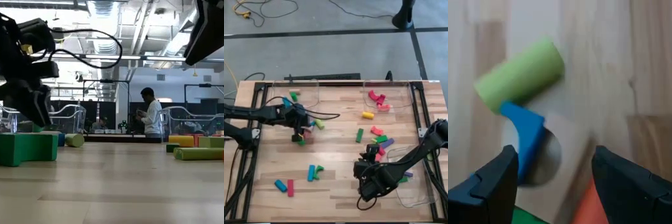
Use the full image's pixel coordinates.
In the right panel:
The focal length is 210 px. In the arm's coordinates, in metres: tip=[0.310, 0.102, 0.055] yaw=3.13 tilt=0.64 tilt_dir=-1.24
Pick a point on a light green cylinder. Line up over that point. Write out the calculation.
Light green cylinder: pixel (519, 73)
Spot straight below the gripper: (559, 159)
Error right in the image ≈ -0.025 m
Error up in the image ≈ 0.058 m
Image right, in the arm's axes = (cos(yaw), sin(yaw)) = (cos(3.13), sin(3.13)) = (-1.000, 0.012)
Image up, in the arm's axes = (-sin(yaw), cos(yaw)) = (-0.012, -1.000)
Move = error right * image right + error up * image up = -0.025 * (-1.000, 0.012) + 0.058 * (-0.012, -1.000) = (0.024, -0.058) m
Target = tip + move = (0.310, 0.102) + (0.024, -0.058) = (0.334, 0.044) m
Length of the move = sqrt(0.024^2 + (-0.058)^2) = 0.063 m
Lined up already (within 0.02 m)? 0.063 >= 0.02, so no
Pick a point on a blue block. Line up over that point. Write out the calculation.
Blue block: pixel (527, 135)
Spot straight below the gripper: (559, 159)
Error right in the image ≈ -0.019 m
Error up in the image ≈ 0.016 m
Image right, in the arm's axes = (cos(yaw), sin(yaw)) = (cos(3.13), sin(3.13)) = (-1.000, 0.012)
Image up, in the arm's axes = (-sin(yaw), cos(yaw)) = (-0.012, -1.000)
Move = error right * image right + error up * image up = -0.019 * (-1.000, 0.012) + 0.016 * (-0.012, -1.000) = (0.019, -0.016) m
Target = tip + move = (0.310, 0.102) + (0.019, -0.016) = (0.329, 0.086) m
Length of the move = sqrt(0.019^2 + (-0.016)^2) = 0.025 m
Lined up already (within 0.02 m)? 0.025 >= 0.02, so no
